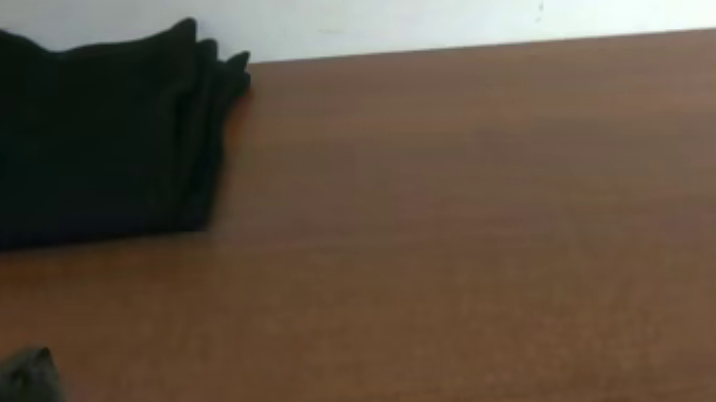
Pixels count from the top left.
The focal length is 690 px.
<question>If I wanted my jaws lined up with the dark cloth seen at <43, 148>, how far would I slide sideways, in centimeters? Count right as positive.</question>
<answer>-24.6</answer>
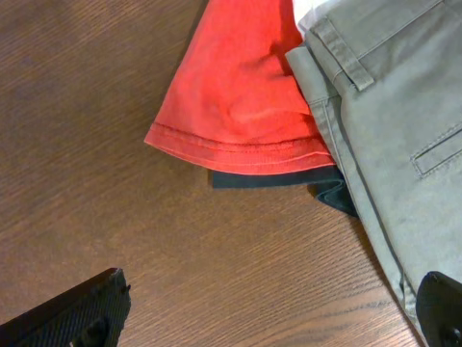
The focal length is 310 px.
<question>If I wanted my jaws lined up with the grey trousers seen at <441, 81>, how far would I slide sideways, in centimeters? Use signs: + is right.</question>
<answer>10.0</answer>
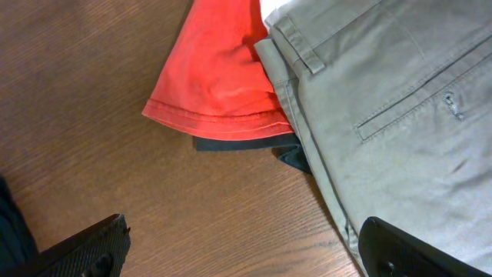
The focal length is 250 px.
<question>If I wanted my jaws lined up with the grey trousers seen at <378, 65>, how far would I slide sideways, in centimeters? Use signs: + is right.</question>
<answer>10.1</answer>
